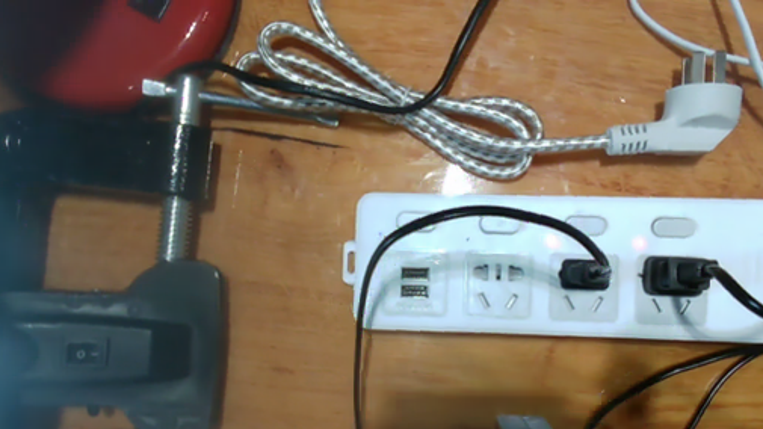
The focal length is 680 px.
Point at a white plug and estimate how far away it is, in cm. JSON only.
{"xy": [703, 103], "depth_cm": 33.8}
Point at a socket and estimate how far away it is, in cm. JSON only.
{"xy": [497, 272], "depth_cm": 34.4}
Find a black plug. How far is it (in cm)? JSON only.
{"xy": [676, 277], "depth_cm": 32.1}
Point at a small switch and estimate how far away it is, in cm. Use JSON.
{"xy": [670, 227], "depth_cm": 33.9}
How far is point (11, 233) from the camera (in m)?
0.357
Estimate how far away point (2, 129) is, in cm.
35.3
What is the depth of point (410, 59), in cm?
37.7
